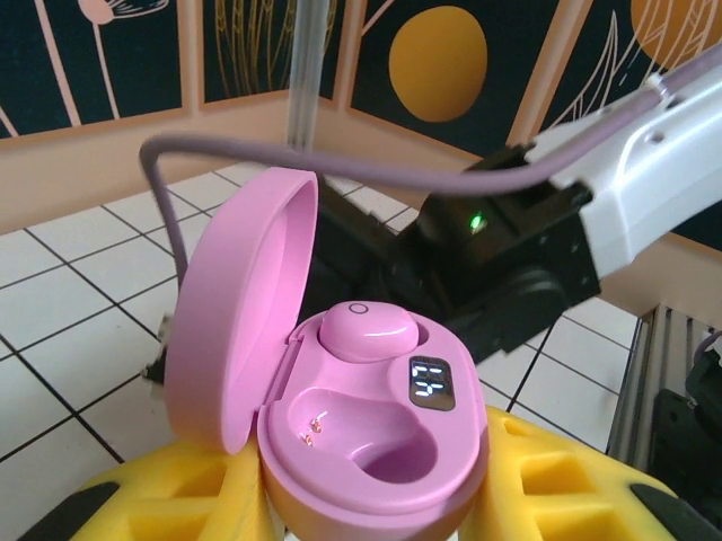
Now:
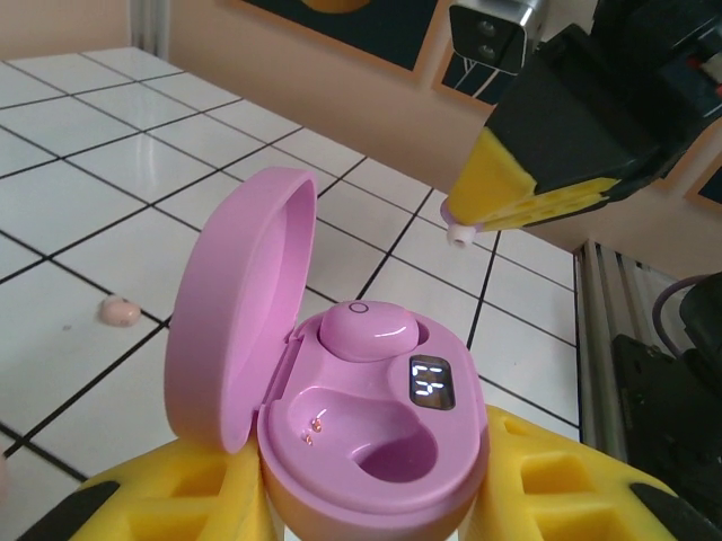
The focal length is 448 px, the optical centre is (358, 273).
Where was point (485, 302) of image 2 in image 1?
[542, 353]
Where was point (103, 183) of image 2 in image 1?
hidden
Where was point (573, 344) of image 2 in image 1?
[617, 392]
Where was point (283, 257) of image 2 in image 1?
moved
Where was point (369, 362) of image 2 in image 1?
moved
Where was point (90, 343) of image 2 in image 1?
hidden
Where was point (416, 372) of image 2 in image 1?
moved
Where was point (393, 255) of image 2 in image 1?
hidden
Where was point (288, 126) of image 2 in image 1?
[399, 207]
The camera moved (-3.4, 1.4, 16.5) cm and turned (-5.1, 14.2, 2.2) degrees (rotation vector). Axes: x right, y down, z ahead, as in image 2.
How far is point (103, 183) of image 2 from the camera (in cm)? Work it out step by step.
Same point in image 1: hidden, so can't triangulate
Depth ≈ 39.5 cm
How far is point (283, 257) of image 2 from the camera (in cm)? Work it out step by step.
Same point in image 1: it moved, so can't triangulate
Depth ≈ 10.0 cm
